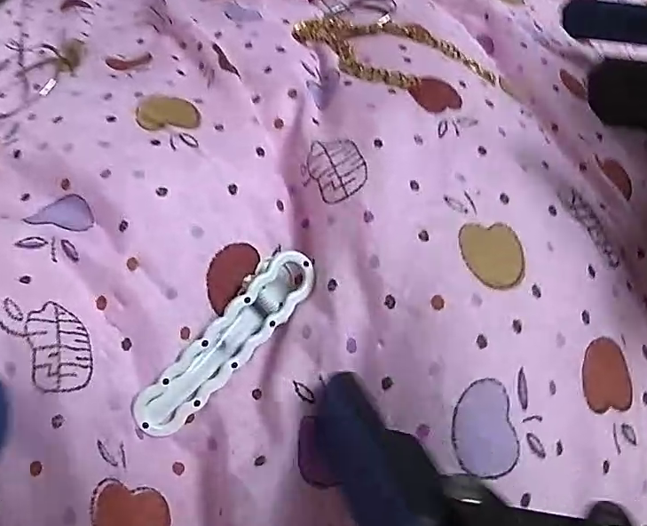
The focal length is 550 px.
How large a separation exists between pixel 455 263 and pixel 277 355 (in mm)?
47

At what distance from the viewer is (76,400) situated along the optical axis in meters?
0.108

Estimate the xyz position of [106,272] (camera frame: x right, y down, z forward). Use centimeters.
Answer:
(-5.4, 0.3, 12.8)

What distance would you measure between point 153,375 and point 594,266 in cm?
12.1

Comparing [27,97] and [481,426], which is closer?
[481,426]

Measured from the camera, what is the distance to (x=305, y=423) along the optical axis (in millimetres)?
115

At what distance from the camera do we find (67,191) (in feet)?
0.446

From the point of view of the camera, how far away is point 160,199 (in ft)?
0.459

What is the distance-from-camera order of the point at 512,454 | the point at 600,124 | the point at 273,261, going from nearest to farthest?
the point at 512,454 → the point at 273,261 → the point at 600,124

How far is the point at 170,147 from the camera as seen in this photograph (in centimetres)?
15.0

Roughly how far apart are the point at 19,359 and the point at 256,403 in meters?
0.055

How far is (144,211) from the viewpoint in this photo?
0.450ft

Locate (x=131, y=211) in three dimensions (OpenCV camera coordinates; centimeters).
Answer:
(-5.0, -1.4, 13.6)

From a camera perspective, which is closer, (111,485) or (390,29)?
(111,485)

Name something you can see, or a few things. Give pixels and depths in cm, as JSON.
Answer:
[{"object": "white hair clip", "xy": [226, 340], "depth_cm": 13.0}]

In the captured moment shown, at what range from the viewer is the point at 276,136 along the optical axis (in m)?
0.160

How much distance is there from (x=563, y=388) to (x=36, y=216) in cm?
14.2

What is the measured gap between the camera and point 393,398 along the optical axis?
0.378ft
